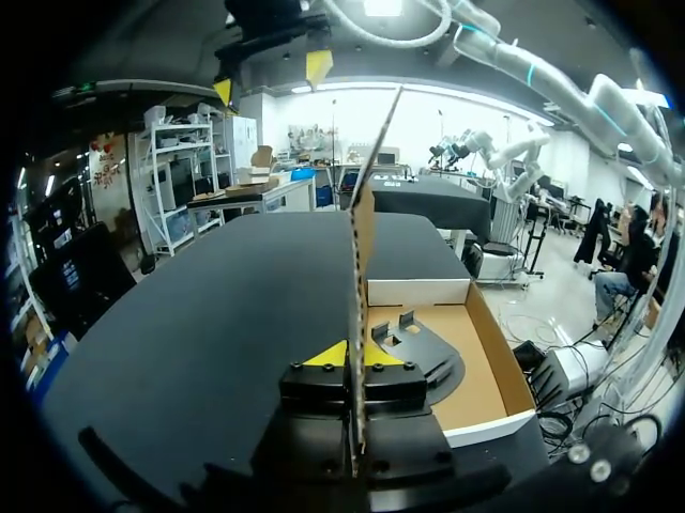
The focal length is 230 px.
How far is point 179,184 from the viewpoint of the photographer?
210.7 cm

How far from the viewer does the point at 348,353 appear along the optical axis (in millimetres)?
99

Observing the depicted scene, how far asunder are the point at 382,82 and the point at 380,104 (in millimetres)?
489

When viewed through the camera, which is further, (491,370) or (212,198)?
(212,198)

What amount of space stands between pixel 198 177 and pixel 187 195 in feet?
1.384

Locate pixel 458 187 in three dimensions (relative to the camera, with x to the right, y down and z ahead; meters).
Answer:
(0.768, -0.558, 1.437)

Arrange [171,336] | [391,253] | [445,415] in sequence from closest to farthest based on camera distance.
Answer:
[445,415] → [171,336] → [391,253]

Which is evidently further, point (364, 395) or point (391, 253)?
point (391, 253)

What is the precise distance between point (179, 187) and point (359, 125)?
3.519m

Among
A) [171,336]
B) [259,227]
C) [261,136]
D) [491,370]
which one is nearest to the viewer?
[491,370]

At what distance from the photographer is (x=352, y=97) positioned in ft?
12.103

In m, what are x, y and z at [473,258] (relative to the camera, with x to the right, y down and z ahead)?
(0.934, -0.049, 1.564)

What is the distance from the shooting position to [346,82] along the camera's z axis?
3373mm

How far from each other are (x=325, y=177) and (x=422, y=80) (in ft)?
9.311

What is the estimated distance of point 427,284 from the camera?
11.26 inches

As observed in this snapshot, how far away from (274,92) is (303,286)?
16.779ft

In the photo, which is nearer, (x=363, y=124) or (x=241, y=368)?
(x=241, y=368)

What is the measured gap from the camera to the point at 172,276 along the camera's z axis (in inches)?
14.81

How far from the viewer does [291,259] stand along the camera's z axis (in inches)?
17.15

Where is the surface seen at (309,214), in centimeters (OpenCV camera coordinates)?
(-14.3, -16.8, 73.4)

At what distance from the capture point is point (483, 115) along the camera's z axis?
11.134ft

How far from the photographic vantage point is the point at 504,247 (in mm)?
1504

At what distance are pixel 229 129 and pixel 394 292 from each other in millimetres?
3970
